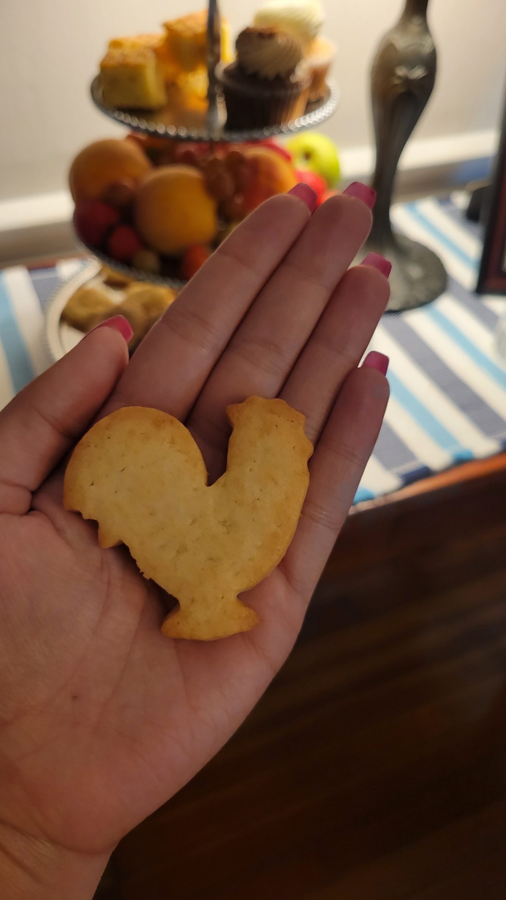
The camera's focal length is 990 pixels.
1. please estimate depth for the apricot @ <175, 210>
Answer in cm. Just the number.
66.5
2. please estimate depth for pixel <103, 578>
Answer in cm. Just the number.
51.7
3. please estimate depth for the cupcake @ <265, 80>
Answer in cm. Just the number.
66.1
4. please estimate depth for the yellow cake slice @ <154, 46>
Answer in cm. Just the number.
68.4
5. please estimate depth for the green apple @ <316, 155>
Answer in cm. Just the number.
81.1
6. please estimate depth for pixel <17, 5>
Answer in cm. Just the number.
75.3
